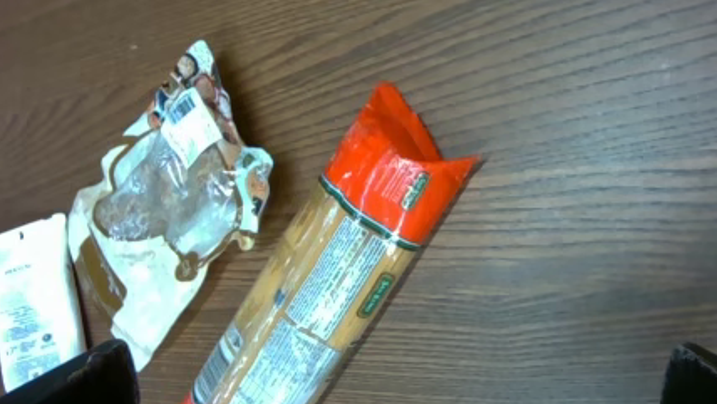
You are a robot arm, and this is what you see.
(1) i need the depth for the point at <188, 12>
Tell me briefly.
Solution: It's about 44.8 cm away.
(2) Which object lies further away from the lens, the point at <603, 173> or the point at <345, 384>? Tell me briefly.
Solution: My answer is the point at <345, 384>.
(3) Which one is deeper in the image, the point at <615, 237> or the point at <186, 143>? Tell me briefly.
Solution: The point at <186, 143>, I'd say.
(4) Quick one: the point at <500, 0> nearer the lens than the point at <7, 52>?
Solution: yep
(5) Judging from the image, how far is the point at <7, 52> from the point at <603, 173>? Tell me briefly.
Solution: It comes to 56.6 cm.
